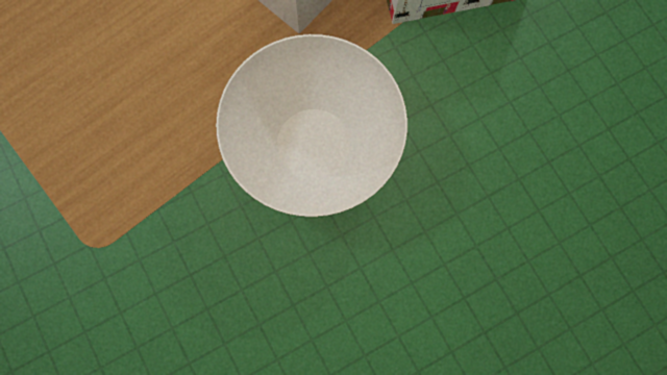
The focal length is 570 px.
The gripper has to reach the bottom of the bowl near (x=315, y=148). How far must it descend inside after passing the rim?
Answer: 4.6 cm.
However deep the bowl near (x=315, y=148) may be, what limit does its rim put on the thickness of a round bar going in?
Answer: 11.4 cm.
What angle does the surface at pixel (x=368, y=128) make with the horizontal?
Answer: 46°.
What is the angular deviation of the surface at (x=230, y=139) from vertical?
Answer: 27°.
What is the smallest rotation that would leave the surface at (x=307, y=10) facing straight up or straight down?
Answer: 90°.
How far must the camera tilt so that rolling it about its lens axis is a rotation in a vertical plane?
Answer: 78°.
